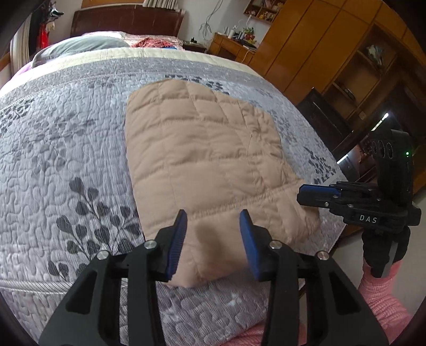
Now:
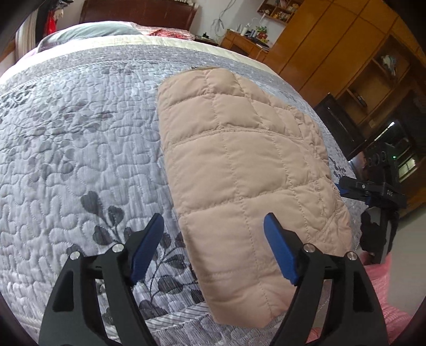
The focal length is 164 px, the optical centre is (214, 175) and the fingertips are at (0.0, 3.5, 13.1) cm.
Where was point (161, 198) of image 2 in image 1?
[125, 180]
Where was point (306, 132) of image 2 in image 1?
[251, 121]
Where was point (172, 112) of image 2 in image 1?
[132, 117]
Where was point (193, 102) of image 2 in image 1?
[146, 108]
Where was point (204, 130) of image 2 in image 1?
[150, 126]
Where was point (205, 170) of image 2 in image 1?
[146, 152]
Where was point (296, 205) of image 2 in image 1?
[219, 171]
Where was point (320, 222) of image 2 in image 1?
[252, 188]
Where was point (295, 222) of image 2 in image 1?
[215, 184]
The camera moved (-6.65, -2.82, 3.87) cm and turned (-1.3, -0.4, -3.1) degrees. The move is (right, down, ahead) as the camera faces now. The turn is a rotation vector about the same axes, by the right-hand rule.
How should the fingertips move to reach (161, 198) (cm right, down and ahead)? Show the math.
Match in image 1: (125, 180)
Lens distortion: too large to triangulate
Estimated depth ≈ 16.8 cm
Right of the camera ≈ -5.6 cm
Down from the camera ≈ 2.5 cm
Offset = (right, down, depth) - fingertips = (-5.6, 2.5, 16.8) - (0.0, 3.5, 13.1) = (-5.6, -1.0, 3.7) cm
Between the fingers? no
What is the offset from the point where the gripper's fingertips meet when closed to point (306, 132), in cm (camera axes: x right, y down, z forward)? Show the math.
Match in image 1: (251, 121)
Lens distortion: too large to triangulate
Estimated depth ≈ 21.7 cm
Right of the camera ≈ 14.2 cm
Down from the camera ≈ -6.5 cm
Offset = (right, down, depth) - fingertips = (14.2, -6.5, 21.7) - (0.0, 3.5, 13.1) = (14.2, -10.0, 8.6) cm
Between the fingers? no
